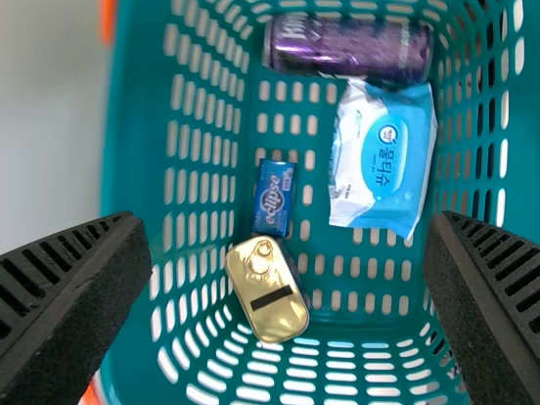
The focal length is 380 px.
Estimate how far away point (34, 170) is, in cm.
34.3
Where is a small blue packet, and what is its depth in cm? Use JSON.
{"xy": [275, 198], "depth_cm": 38.5}
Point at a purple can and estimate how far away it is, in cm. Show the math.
Location: (347, 47)
Edges: (264, 44), (432, 53)
Size in the image = √((432 − 264)² + (53 − 44)²) = 168 px
Actual size ≈ 15.8 cm
Depth = focal length × actual size ÷ size in the image = 380 × 15.8 ÷ 168 = 35.7 cm
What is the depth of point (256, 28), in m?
0.381
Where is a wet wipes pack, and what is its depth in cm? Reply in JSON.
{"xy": [382, 161], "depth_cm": 36.7}
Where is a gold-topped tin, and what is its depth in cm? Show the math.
Location: (267, 289)
Edges: (245, 240), (289, 340)
Size in the image = √((289 − 245)² + (340 − 240)²) = 109 px
Actual size ≈ 10.1 cm
Depth = focal length × actual size ÷ size in the image = 380 × 10.1 ÷ 109 = 35.2 cm
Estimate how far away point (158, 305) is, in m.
0.266
